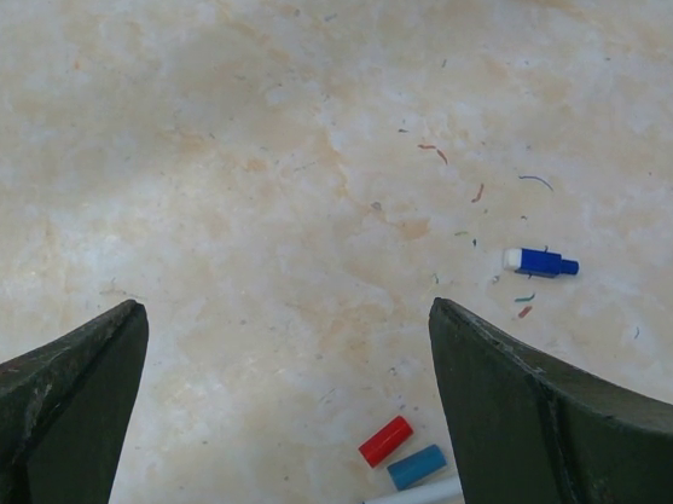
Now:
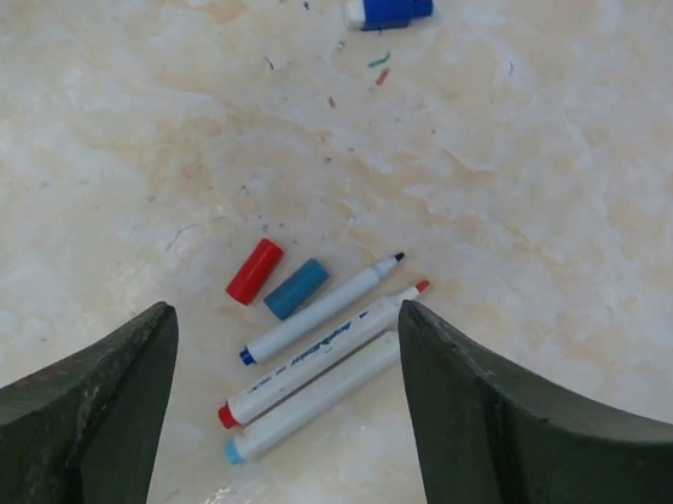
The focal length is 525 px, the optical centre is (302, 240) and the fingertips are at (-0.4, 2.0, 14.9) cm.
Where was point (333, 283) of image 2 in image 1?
[448, 471]
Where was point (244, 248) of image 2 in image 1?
[382, 418]
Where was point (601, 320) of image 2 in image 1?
out of view
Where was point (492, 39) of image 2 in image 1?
[624, 305]
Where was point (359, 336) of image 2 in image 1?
out of view
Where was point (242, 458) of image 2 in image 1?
out of view
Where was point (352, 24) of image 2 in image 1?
[508, 266]
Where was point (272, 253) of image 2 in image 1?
[405, 429]
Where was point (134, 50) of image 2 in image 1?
[337, 241]
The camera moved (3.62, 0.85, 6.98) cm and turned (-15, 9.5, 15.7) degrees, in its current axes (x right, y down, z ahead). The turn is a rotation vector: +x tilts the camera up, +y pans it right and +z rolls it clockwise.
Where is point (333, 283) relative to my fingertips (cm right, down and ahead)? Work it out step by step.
Match in image 1: (448, 471)
Lens distortion: small
With the camera's turn undone = (448, 471) rotated by (15, -9.5, -15.7) degrees = (385, 286)
Parallax in x = 385 - 333 = 52 px
Pixels from centre = 385 - 302 = 83 px
Depth = (focal length * move right - pixels from centre * move ahead) / parallax = (525 * 3.62 - 83 * 6.98) / 52 = (1900.5 - 579.34) / 52 = 1321.16 / 52 = 25.4 cm
Right of the camera = (x - centre x) * depth / focal length = (333 - 302) * 25.4 / 525 = 1.5 cm
Down from the camera = (y - centre y) * depth / focal length = (283 - 240) * 25.4 / 525 = 2.1 cm
From the fingertips = (right, down, depth) - fingertips = (1.5, 2.1, 25.4) - (-0.4, 2.0, 14.9) = (1.9, 0.1, 10.5) cm
Between the fingers? no
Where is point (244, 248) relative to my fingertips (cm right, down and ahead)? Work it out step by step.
Match in image 1: (382, 418)
Lens distortion: small
With the camera's turn undone = (382, 418) rotated by (15, -9.5, -15.7) degrees = (317, 259)
Parallax in x = 317 - 244 = 73 px
Pixels from centre = 317 - 302 = 15 px
Depth = (focal length * move right - pixels from centre * move ahead) / parallax = (525 * 3.62 - 15 * 6.98) / 73 = (1900.5 - 104.7) / 73 = 1795.8 / 73 = 24.6 cm
Right of the camera = (x - centre x) * depth / focal length = (244 - 302) * 24.6 / 525 = -2.7 cm
Down from the camera = (y - centre y) * depth / focal length = (248 - 240) * 24.6 / 525 = 0.4 cm
From the fingertips = (right, down, depth) - fingertips = (-2.7, 0.4, 24.6) - (-0.4, 2.0, 14.9) = (-2.3, -1.6, 9.7) cm
Between the fingers? no
